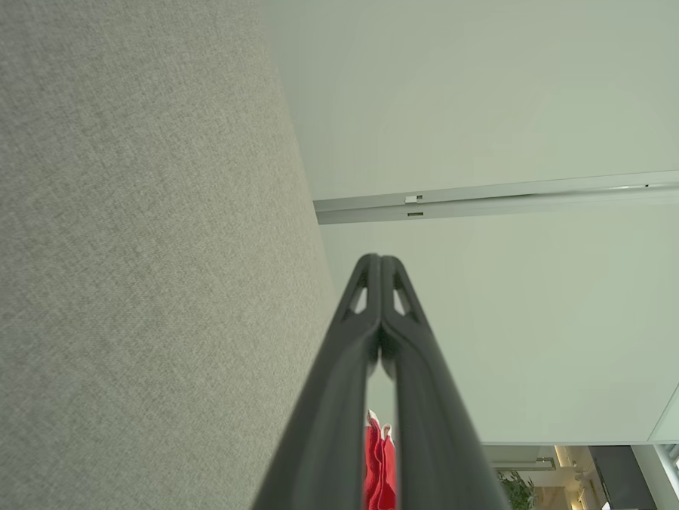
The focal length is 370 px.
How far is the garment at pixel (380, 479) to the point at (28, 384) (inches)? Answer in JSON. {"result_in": 16.7}
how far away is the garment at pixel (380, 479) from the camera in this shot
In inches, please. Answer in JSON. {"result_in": 17.6}
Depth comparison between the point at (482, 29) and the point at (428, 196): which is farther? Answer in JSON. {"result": "point at (428, 196)"}
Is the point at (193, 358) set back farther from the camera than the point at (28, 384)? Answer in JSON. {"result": true}
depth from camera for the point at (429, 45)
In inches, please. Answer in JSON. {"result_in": 21.8}
